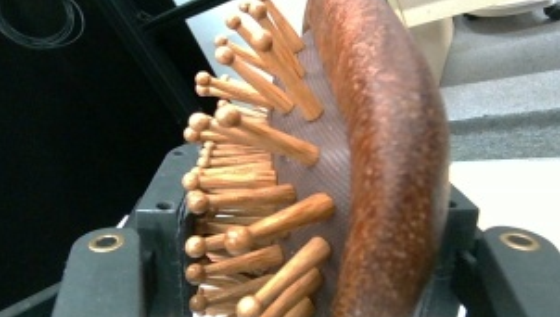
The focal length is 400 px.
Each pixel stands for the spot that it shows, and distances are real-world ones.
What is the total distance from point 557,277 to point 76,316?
0.074 m

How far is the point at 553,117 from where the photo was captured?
3.807 feet

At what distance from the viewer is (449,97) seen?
144.0 cm

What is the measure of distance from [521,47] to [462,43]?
0.242 metres

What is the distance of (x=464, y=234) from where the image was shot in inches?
3.21

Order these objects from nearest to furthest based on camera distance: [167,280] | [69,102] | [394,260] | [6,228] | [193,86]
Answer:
[394,260] → [167,280] → [6,228] → [69,102] → [193,86]

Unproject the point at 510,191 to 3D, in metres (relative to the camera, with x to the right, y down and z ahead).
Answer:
(0.176, 0.025, 0.319)

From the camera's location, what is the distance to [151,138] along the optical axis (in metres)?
1.486

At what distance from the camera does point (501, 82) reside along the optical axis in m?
1.371

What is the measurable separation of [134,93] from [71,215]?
1.560 feet

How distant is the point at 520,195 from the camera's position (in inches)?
12.29

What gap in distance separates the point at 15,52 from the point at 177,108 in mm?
530

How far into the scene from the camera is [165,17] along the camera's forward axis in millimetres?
1239

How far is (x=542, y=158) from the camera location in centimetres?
107.9

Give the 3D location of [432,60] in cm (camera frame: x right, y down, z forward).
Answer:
(54.6, -35.4, 146.9)

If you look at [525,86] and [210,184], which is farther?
[525,86]

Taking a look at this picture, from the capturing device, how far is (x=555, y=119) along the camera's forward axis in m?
1.155

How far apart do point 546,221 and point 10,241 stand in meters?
1.312

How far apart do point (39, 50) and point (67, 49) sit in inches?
3.38

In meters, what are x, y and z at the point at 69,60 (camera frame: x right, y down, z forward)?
(-0.688, -0.322, 1.264)

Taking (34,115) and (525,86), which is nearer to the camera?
(34,115)

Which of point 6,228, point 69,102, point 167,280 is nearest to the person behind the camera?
point 167,280

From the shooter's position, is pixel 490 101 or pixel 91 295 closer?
pixel 91 295
